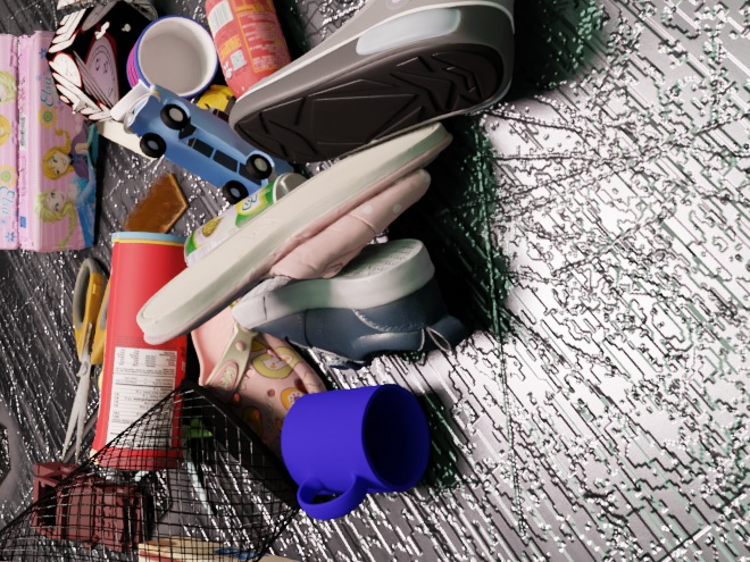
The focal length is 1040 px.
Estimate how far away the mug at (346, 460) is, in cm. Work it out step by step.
Edge pixels: (280, 449), (430, 449)
True size across the view ≈ 11.4 cm
Size in the image = 430 - 280 = 150 px
Depth = focal length * true size / size in the image = 1040 * 11.4 / 150 = 79.0 cm
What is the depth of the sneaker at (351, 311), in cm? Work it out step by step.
Edge pixels: (240, 325), (438, 283)
True size across the view ≈ 15.8 cm
Size in the image = sqrt((438 - 240)^2 + (325 - 283)^2) = 202 px
Depth = focal length * true size / size in the image = 1040 * 15.8 / 202 = 81.3 cm
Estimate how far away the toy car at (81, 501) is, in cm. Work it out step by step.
Edge pixels: (33, 495), (145, 518)
True size across the view ≈ 11.9 cm
Size in the image = sqrt((145 - 33)^2 + (518 - 495)^2) = 114 px
Depth = focal length * true size / size in the image = 1040 * 11.9 / 114 = 108.6 cm
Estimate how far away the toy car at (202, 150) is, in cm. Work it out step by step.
Edge pixels: (120, 101), (268, 184)
True size across the view ≈ 14.7 cm
Size in the image = sqrt((268 - 120)^2 + (184 - 101)^2) = 170 px
Depth = focal length * true size / size in the image = 1040 * 14.7 / 170 = 89.9 cm
